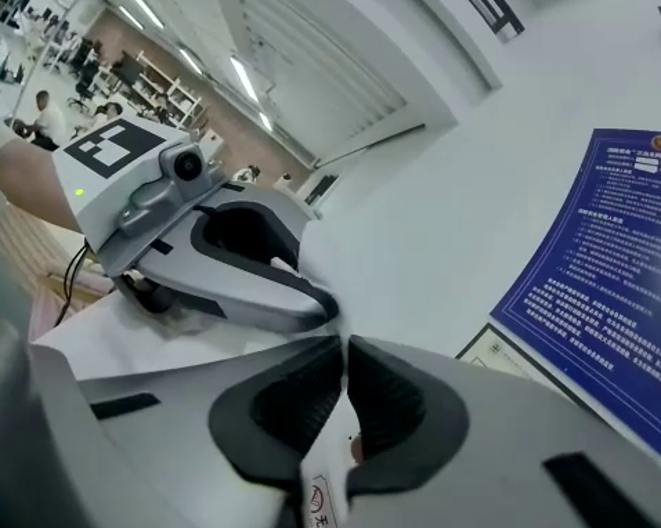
far object the point at (205, 202) vs the point at (356, 173) = point at (356, 173)
the point at (208, 277) depth estimate (meters) = 0.09
measured depth of the point at (403, 174) (meters) = 0.84
camera depth of the point at (346, 165) (meters) = 2.92
depth diff the point at (230, 149) - the point at (201, 272) (meters) = 5.18
